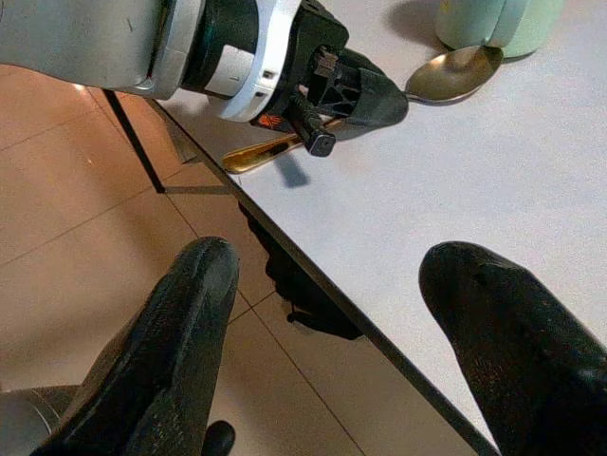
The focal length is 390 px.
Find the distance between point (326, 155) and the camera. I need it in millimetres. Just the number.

191

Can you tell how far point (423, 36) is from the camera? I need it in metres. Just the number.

0.287

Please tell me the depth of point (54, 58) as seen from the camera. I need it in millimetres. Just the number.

127

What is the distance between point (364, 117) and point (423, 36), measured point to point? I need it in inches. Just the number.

4.4

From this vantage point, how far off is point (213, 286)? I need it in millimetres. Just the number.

82

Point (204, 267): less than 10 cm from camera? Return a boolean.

true

